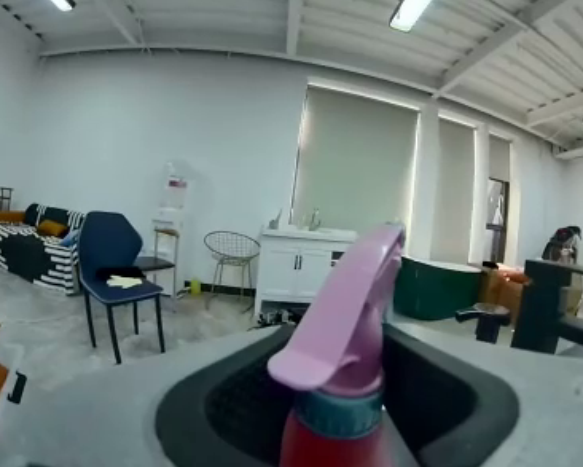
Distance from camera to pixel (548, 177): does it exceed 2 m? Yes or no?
yes
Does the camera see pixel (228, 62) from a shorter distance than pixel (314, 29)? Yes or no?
no
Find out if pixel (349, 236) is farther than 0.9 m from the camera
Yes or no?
yes
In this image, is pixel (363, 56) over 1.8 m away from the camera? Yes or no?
yes
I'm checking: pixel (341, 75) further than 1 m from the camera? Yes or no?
yes
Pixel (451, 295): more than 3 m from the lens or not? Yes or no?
no
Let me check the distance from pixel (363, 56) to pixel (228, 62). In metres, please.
1.6
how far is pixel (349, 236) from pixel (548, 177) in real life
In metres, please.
4.1
